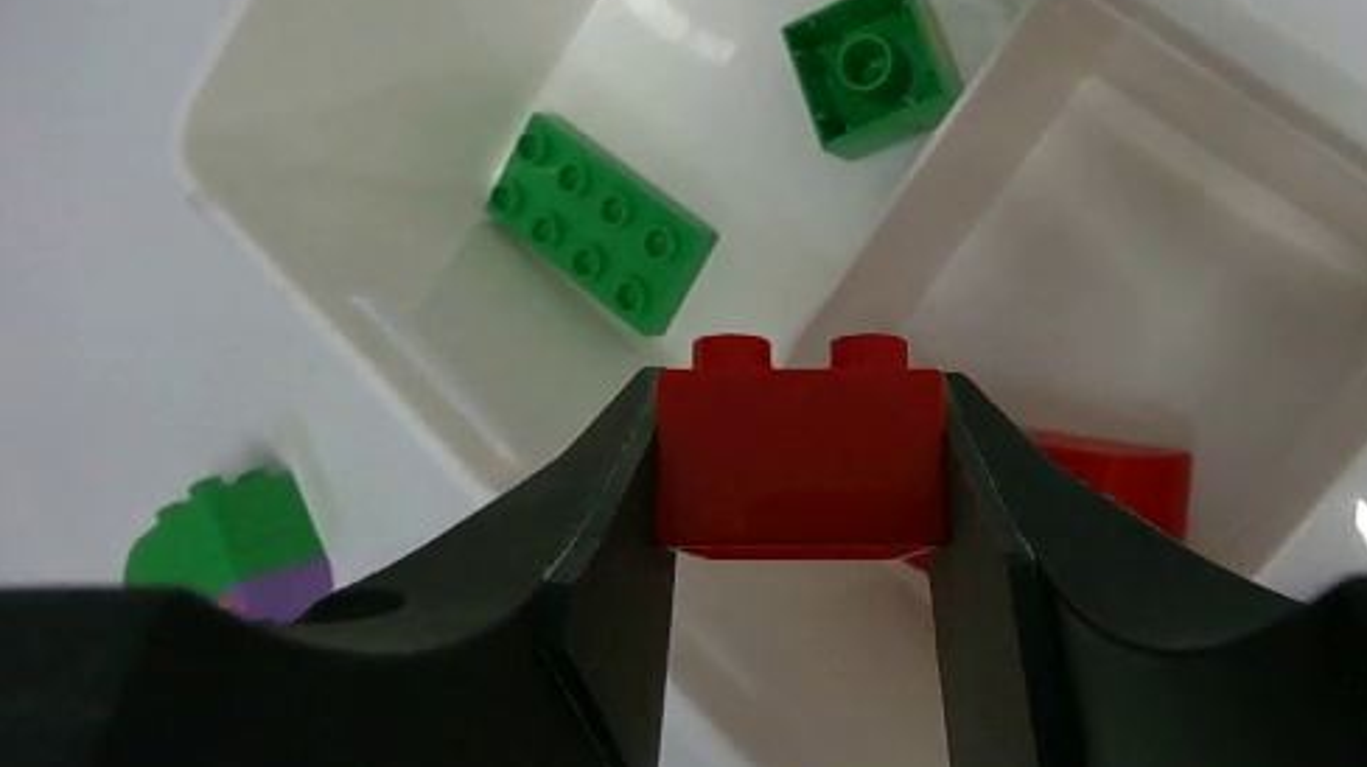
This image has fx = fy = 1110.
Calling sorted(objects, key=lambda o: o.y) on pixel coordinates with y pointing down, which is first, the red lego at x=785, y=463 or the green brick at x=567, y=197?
the green brick
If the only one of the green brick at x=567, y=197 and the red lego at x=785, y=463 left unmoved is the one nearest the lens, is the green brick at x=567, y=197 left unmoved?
no
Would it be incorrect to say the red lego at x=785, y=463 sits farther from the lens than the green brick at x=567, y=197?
yes
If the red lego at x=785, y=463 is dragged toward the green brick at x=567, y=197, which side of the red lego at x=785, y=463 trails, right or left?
right
